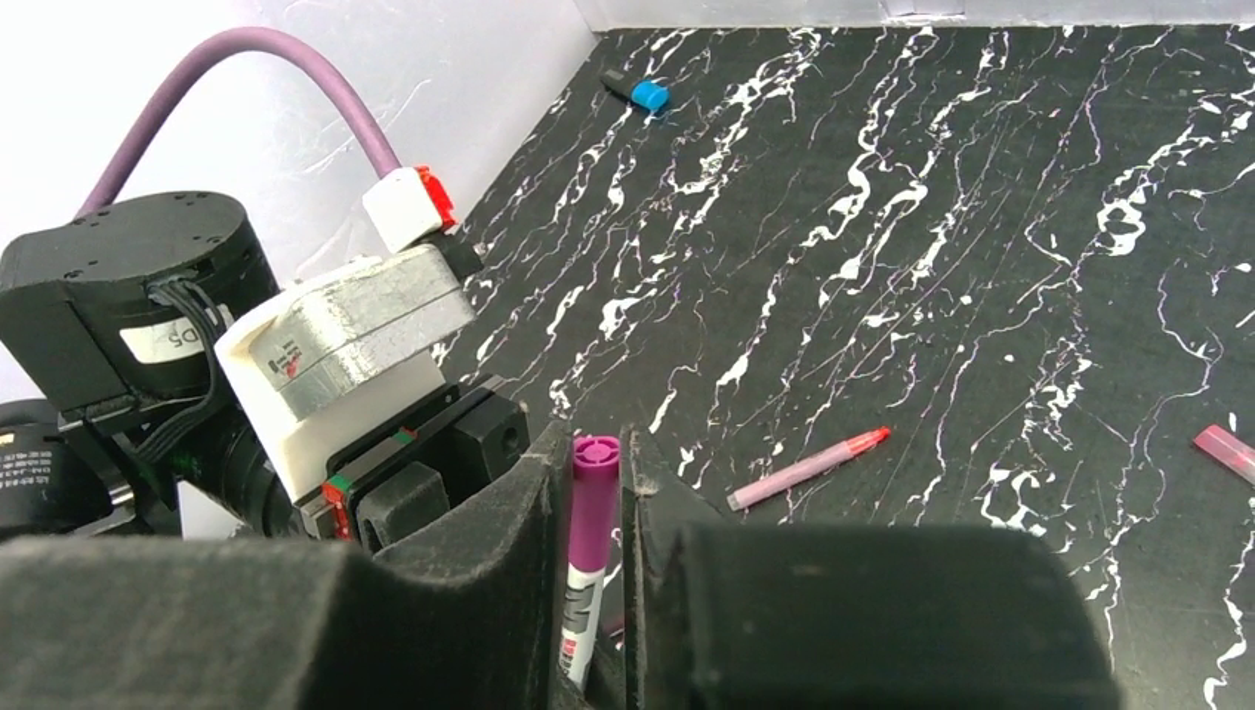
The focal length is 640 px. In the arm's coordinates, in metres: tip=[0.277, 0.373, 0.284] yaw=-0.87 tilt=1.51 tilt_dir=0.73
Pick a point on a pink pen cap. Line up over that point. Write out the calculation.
Pink pen cap: pixel (594, 496)
Where the gripper would land: (832, 651)
Offset right in the picture ≈ -0.001 m
Offset up in the picture ≈ -0.014 m (as if seen from straight overhead; perspective puts the point's pixel above the landing spot)
Picture right, in the arm's axes = (cos(yaw), sin(yaw)) = (cos(-0.87), sin(-0.87)) = (0.645, -0.764)
Picture up, in the arm's axes = (-sin(yaw), cos(yaw)) = (0.764, 0.645)
Move = offset right * picture right + offset up * picture up = -0.001 * (0.645, -0.764) + (-0.014) * (0.764, 0.645) = (-0.011, -0.008) m
Target = tip + move = (0.277, 0.373) + (-0.011, -0.008) = (0.266, 0.365) m
Length of the move = sqrt((-0.011)^2 + (-0.008)^2) = 0.014 m
Lined up to begin with (within 0.02 m)? 0.014 < 0.02, so yes
